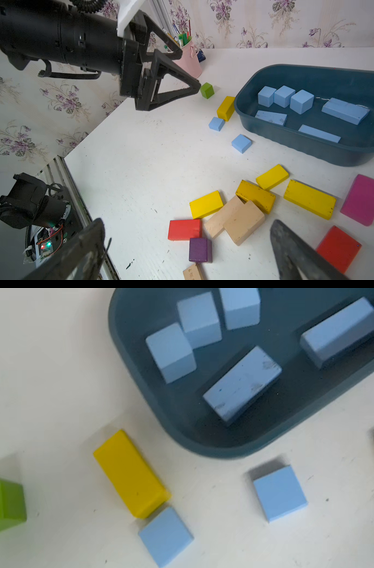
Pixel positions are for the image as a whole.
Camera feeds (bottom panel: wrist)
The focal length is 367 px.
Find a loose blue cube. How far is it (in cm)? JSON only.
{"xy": [279, 494], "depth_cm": 26.0}
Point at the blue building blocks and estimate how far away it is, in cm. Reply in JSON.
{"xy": [238, 301], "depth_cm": 30.2}
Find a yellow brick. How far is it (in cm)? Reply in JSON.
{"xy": [130, 471], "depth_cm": 26.7}
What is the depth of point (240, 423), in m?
0.294
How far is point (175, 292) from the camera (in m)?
0.321
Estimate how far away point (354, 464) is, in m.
0.275
